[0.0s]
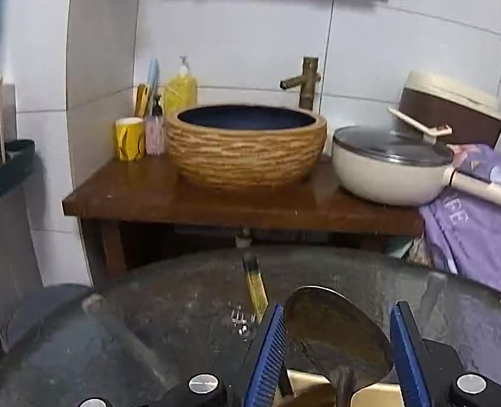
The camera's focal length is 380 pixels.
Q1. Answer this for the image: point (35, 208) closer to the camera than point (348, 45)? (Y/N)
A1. Y

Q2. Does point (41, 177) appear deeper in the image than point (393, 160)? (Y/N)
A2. Y

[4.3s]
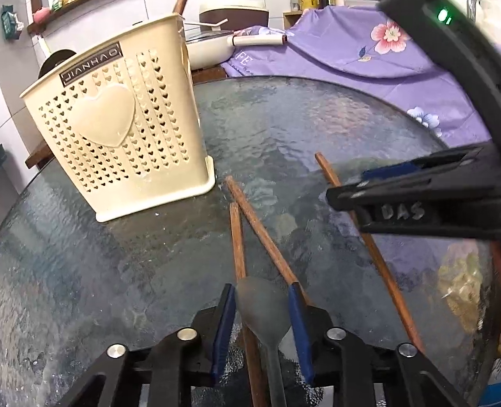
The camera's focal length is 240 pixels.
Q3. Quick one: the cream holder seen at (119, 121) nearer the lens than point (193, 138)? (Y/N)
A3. Y

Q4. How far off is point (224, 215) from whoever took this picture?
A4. 20 cm

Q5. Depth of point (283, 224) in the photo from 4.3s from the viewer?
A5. 18 cm

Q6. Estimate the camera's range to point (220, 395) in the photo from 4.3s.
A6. 10 cm

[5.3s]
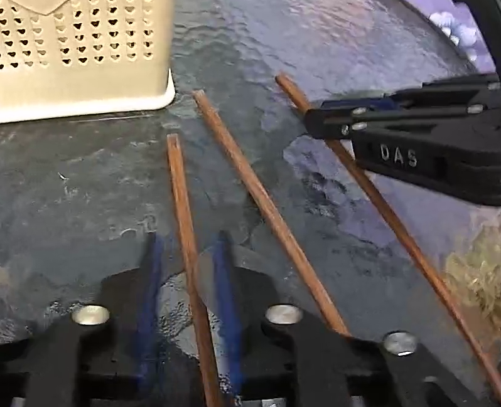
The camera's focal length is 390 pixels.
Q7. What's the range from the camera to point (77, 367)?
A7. 6 cm

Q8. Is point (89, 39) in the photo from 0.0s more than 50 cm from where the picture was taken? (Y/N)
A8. Y

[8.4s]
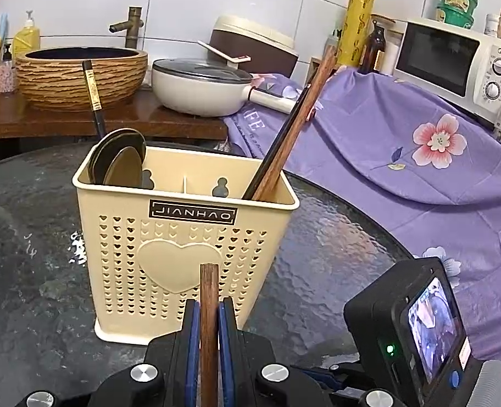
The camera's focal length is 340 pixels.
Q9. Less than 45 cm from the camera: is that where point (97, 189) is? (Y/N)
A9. Y

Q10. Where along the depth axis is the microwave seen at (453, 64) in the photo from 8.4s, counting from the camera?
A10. 83 cm

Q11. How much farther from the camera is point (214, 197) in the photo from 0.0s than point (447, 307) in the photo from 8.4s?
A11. 64 cm

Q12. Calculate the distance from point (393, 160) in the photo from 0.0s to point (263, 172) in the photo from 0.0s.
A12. 26 cm

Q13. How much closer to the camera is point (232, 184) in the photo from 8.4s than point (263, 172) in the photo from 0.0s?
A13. 51 cm

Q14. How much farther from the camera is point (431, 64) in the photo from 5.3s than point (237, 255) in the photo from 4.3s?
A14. 16 cm

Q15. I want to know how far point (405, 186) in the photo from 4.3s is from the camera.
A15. 8 cm

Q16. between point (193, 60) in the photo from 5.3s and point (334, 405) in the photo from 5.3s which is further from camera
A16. Point (193, 60) in the photo from 5.3s

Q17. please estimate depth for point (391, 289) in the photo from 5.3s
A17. 18 cm

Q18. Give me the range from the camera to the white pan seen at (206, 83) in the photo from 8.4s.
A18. 80 cm

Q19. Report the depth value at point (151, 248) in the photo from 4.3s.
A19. 18 cm

